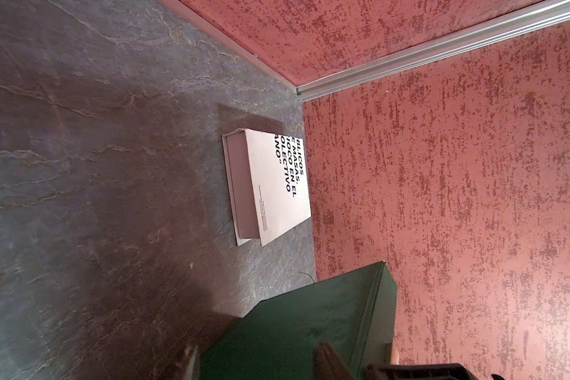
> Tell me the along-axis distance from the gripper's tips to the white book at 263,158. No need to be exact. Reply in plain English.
In the pointing direction, the distance still to close between the jaws and the white book at 263,158 is 31 centimeters.
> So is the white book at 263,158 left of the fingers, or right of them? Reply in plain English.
To bring the tool in line with the white book at 263,158, nudge it right.
